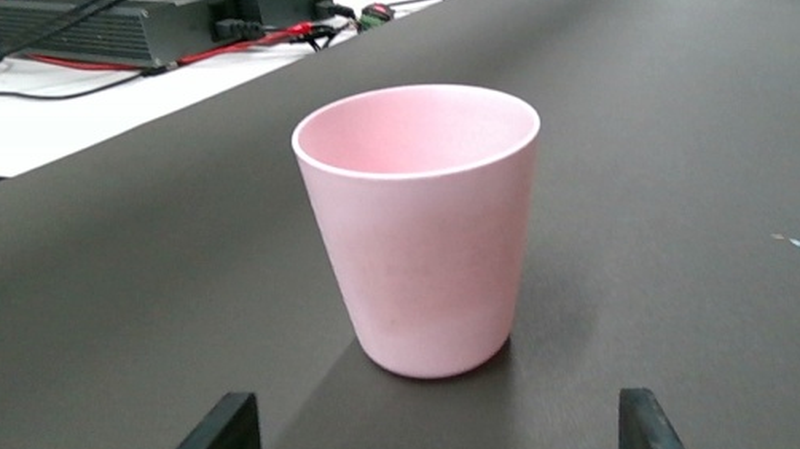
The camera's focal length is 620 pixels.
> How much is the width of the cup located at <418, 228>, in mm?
63
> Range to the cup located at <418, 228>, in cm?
16.8
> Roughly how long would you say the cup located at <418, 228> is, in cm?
10.1
